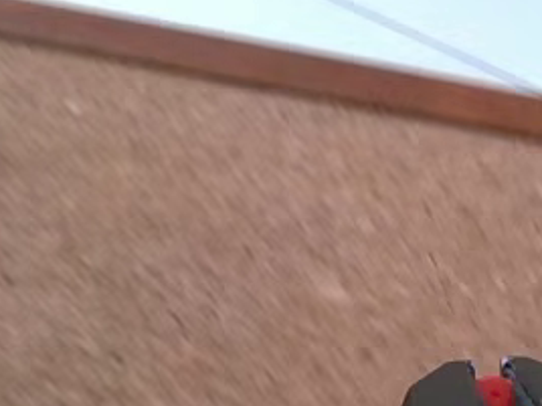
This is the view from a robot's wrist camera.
The vector from the surface at <413, 79> to the surface at <61, 279> has a length of 10.1 centimeters.
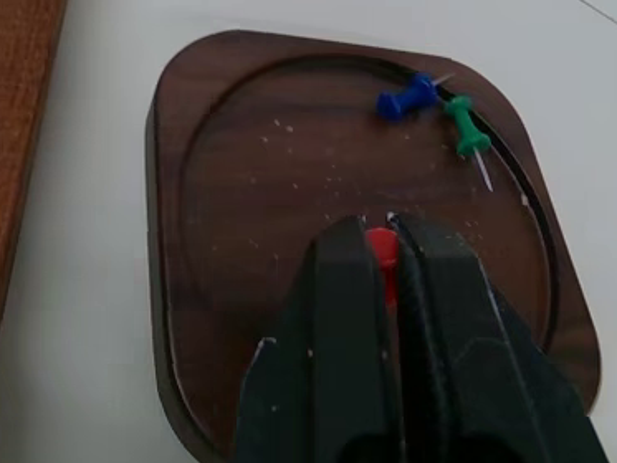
The vector from the dark brown tray located at <253, 164> to the blue pushpin located at <407, 98> has a length of 4.2 centimeters.
